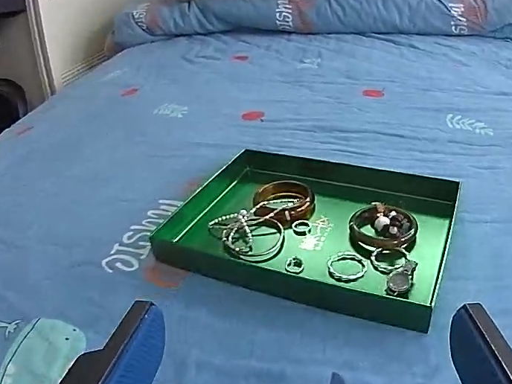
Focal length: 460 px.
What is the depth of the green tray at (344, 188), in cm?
53.8
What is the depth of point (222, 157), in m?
0.692
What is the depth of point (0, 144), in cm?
85.7
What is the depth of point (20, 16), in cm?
138.1
